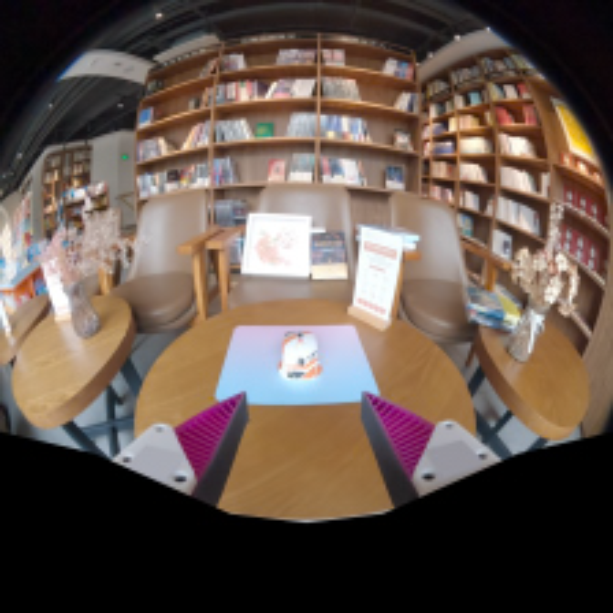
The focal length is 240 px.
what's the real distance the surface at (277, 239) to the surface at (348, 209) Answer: Close to 364 millimeters.
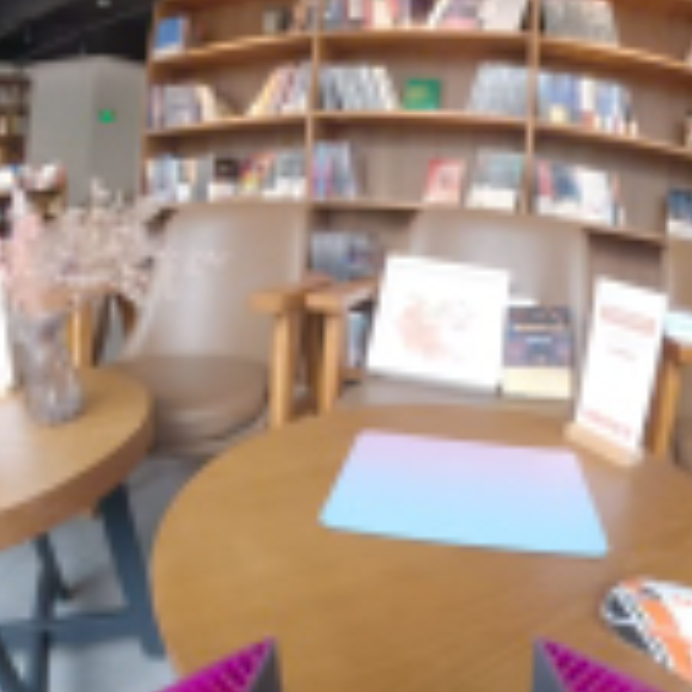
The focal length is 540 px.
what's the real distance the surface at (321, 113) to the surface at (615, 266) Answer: Close to 1389 millimeters.
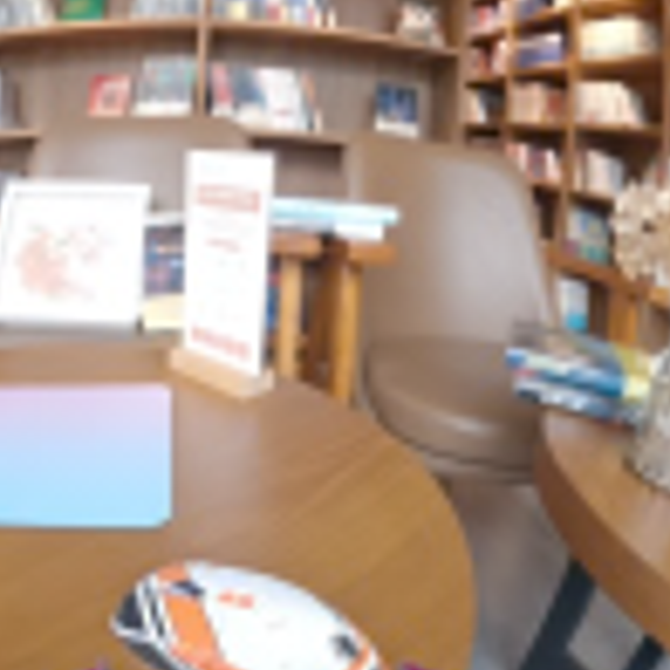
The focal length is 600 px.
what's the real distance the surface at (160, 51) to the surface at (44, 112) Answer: Close to 486 millimeters.
